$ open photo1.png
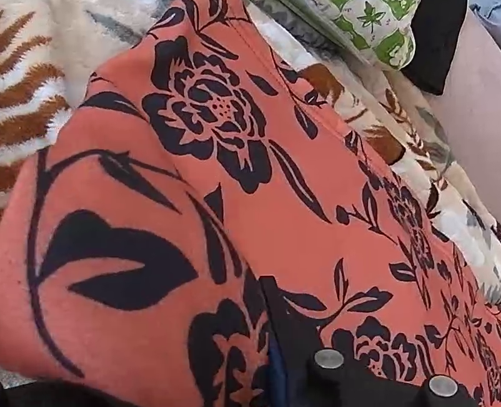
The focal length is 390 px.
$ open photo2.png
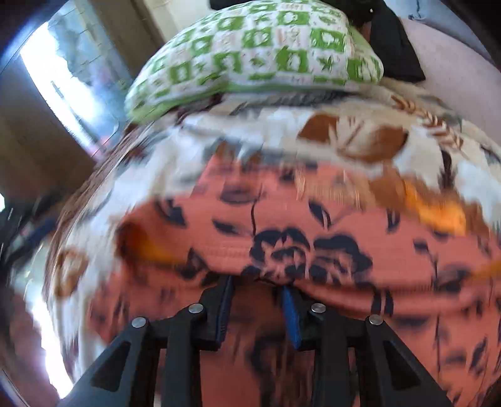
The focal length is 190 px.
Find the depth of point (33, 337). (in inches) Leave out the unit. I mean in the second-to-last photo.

2.3

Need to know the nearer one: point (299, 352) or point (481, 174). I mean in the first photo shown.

point (299, 352)

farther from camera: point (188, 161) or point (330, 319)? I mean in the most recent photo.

point (188, 161)

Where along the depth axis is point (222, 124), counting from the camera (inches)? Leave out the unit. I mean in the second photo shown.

9.6

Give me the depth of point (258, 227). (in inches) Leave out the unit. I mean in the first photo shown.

6.0

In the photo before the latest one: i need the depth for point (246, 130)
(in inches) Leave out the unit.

6.8

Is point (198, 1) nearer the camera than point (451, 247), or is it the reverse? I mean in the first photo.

point (198, 1)

